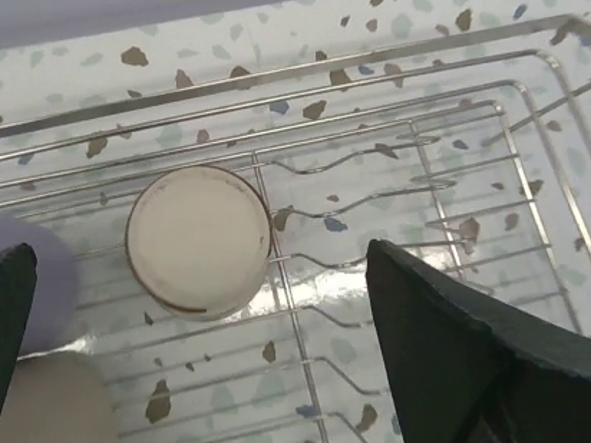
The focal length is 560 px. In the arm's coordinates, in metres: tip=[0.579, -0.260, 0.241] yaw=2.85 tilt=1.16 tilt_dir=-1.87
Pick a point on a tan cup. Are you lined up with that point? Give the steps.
Tan cup: at (197, 241)
Spot straight below the gripper: (202, 289)
Error right in the image ≈ -0.003 m
Error up in the image ≈ 0.020 m
Image right, in the arm's axes = (cos(yaw), sin(yaw)) = (cos(2.85), sin(2.85)) = (-0.958, 0.287)
Image up, in the arm's axes = (-sin(yaw), cos(yaw)) = (-0.287, -0.958)
Move = error right · image right + error up · image up = -0.003 · (-0.958, 0.287) + 0.020 · (-0.287, -0.958) = (-0.003, -0.020) m
Goal = tip + move = (0.579, -0.260) + (-0.003, -0.020) = (0.576, -0.280) m
Distance to move = √((-0.003)² + (-0.020)²) = 0.02022 m
Lined up (within 0.02 m)? 0.02022 ≥ 0.02, so no
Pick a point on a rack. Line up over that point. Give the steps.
Rack: at (563, 26)
Spot straight below the gripper: (202, 289)
Error right in the image ≈ 0.193 m
Error up in the image ≈ 0.142 m
Image right, in the arm's axes = (cos(yaw), sin(yaw)) = (cos(2.85), sin(2.85)) = (-0.958, 0.287)
Image up, in the arm's axes = (-sin(yaw), cos(yaw)) = (-0.287, -0.958)
Move = error right · image right + error up · image up = 0.193 · (-0.958, 0.287) + 0.142 · (-0.287, -0.958) = (-0.226, -0.081) m
Goal = tip + move = (0.579, -0.260) + (-0.226, -0.081) = (0.353, -0.341) m
Distance to move = √((-0.226)² + (-0.081)²) = 0.240 m
Already lined up (within 0.02 m)? 0.240 ≥ 0.02, so no
